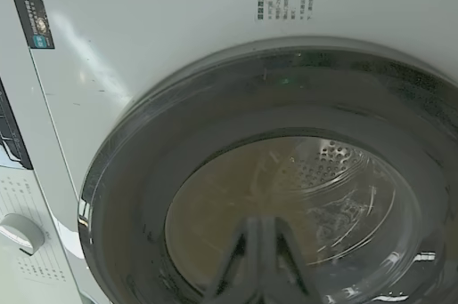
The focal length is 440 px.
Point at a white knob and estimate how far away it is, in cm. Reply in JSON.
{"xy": [19, 228], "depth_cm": 51.7}
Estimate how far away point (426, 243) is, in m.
0.514
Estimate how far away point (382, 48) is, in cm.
37.2
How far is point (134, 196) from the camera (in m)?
0.449
